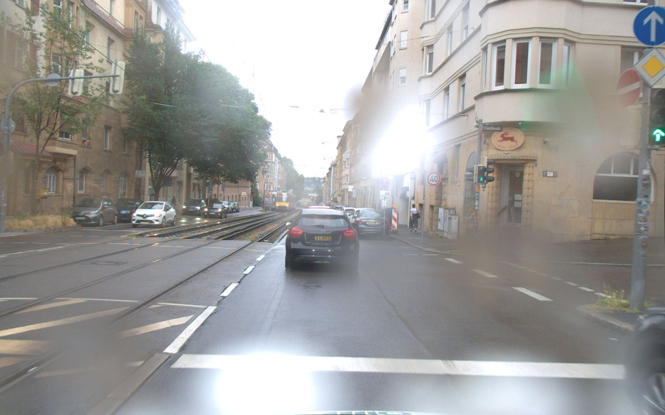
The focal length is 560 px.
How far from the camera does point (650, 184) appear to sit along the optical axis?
21.4 m

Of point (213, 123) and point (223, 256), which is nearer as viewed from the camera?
point (223, 256)

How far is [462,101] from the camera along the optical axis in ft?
91.1

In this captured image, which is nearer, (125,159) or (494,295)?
(494,295)

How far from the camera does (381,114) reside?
58.7m

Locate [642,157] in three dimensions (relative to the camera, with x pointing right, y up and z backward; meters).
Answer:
(11.43, 1.68, -20.98)

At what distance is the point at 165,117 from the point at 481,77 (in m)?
26.9

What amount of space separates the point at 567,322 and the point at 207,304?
200 inches

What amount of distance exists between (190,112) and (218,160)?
22553 millimetres

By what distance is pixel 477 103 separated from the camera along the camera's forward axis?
22225 mm

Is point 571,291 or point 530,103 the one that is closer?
point 571,291

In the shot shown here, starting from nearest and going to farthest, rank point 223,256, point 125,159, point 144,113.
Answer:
point 223,256, point 144,113, point 125,159

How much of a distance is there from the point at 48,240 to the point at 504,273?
1567 centimetres

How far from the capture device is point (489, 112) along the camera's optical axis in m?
21.1

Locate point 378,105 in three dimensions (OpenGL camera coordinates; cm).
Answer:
(422, 994, -5906)

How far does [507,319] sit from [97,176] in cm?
3897

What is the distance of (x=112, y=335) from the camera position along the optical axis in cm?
605

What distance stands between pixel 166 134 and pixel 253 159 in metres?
23.2

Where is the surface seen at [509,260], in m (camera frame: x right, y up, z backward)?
(4.93, -1.54, -16.07)

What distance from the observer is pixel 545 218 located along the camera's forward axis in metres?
20.7

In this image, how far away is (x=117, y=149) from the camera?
45147 mm

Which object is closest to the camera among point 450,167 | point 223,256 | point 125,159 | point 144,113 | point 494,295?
point 494,295

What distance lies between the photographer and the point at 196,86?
4497 centimetres
